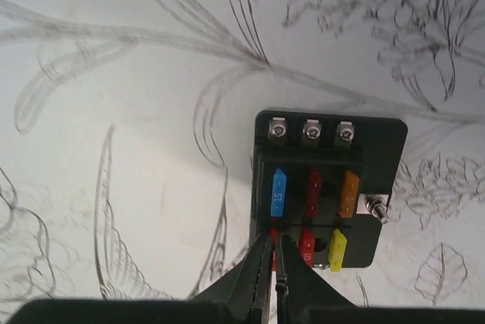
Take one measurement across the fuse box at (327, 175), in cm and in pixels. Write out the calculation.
True size: about 7.7 cm
Endpoints: (320, 268), (332, 115)
Size in the image = sqrt((332 - 320)^2 + (268 - 115)^2) = 153 px
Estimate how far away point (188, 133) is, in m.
0.153
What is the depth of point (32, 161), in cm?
15.3
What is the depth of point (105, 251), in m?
0.180
